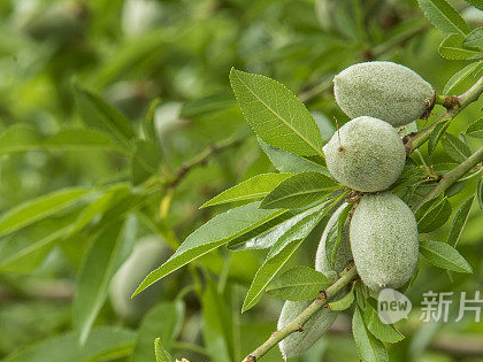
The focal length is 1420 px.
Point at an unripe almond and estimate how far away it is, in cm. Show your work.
Pixel: (383, 92)
Edges: (332, 84), (434, 99)
Apparent size = sqrt((434 - 332)^2 + (99 - 84)^2) = 103 px
Real size ≈ 3.4 cm
Distance = focal length * real size / apparent size = 1420 * 3.4 / 103 = 46.9 cm
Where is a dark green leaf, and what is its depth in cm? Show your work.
Pixel: (276, 114)
Edges: (230, 70), (321, 155)
Apparent size = sqrt((321 - 230)^2 + (155 - 70)^2) = 125 px
Real size ≈ 4.2 cm
Distance = focal length * real size / apparent size = 1420 * 4.2 / 125 = 47.7 cm
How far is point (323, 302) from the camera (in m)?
0.457
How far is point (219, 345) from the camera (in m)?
0.647
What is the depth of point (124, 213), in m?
0.642
